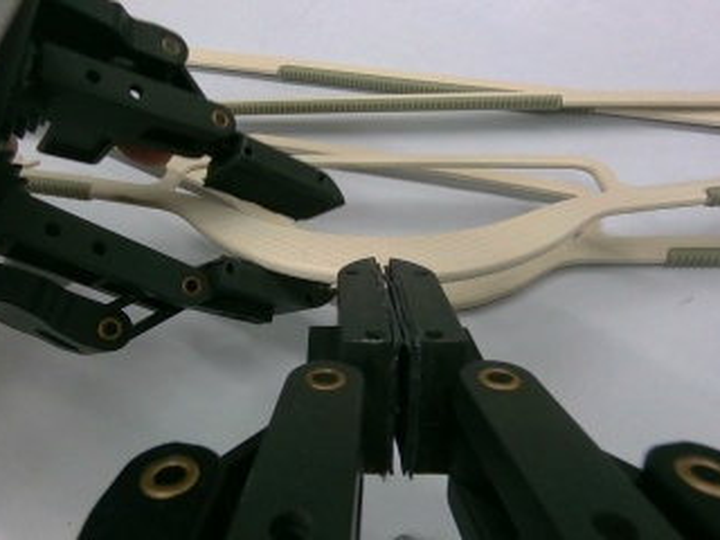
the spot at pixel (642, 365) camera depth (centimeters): 16
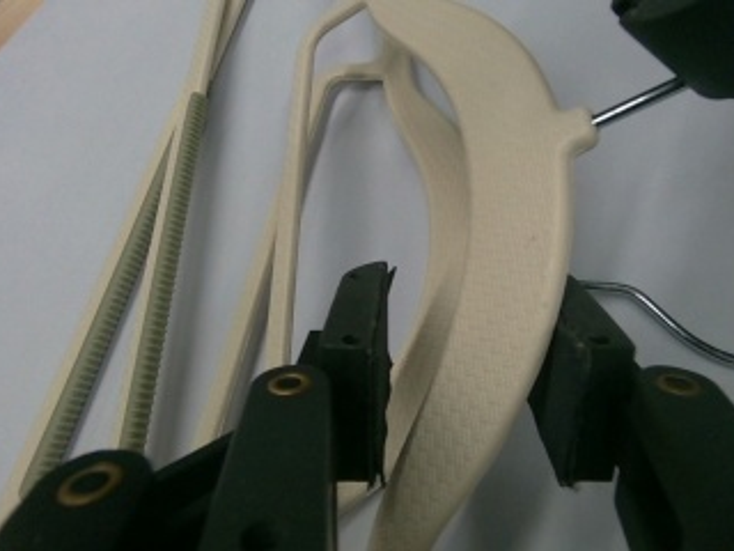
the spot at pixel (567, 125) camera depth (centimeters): 8
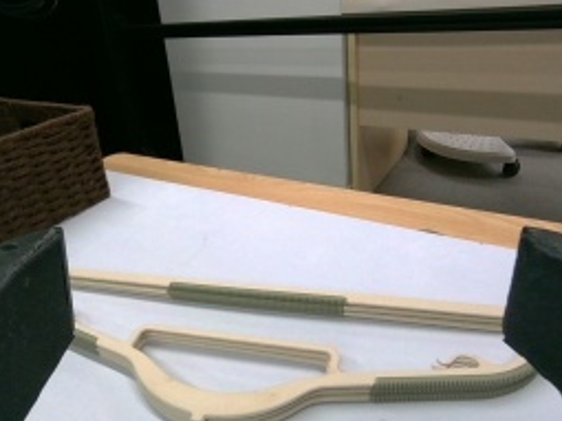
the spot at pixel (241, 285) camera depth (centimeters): 40
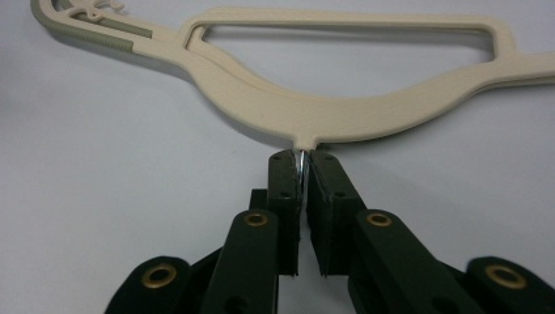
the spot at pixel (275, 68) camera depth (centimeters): 14
